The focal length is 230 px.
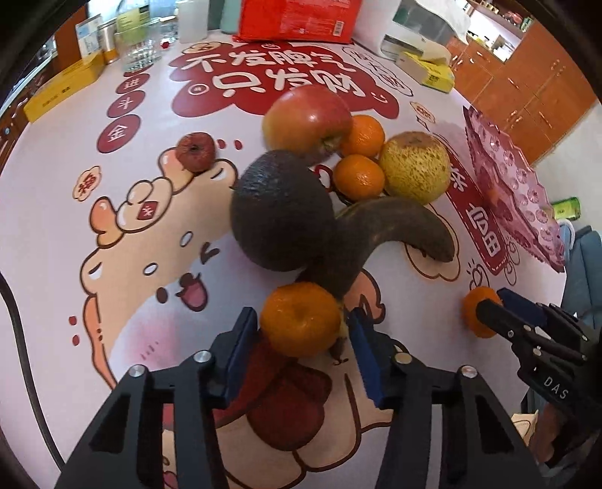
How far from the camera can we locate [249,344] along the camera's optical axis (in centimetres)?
9.6

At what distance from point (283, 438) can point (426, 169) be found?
206 mm

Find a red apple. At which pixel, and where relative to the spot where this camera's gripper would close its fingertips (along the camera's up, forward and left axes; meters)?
(309,119), offset (0.124, 0.003, -0.007)

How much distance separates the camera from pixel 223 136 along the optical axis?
0.585 feet

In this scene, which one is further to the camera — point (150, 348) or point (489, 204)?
point (489, 204)

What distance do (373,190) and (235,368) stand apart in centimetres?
14.0

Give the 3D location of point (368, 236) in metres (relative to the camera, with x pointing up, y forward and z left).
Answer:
(0.011, 0.138, -0.043)

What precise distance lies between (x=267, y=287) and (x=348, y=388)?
0.082 meters

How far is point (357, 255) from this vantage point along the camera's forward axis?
13.5 cm

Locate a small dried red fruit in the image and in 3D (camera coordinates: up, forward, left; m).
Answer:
(196, 151), at (0.074, 0.140, 0.073)

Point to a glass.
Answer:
[141, 49]

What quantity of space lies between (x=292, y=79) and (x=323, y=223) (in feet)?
0.829

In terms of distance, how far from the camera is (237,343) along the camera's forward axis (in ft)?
0.284

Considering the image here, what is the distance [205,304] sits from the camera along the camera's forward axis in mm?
128

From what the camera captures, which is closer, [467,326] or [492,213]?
[467,326]

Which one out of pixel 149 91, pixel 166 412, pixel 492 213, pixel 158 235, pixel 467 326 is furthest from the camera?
pixel 492 213

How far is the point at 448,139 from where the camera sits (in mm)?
278

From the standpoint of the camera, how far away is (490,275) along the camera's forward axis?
192 millimetres

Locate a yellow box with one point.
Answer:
[62,90]

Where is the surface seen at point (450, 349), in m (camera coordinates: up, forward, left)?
(-0.078, 0.151, -0.125)

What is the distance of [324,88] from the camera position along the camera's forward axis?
0.461ft

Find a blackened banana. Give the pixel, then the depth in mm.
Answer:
(380, 233), 143 mm

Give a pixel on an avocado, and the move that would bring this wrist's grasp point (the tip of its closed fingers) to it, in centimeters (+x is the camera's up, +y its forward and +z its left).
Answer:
(280, 211), offset (5.5, -2.6, 0.8)
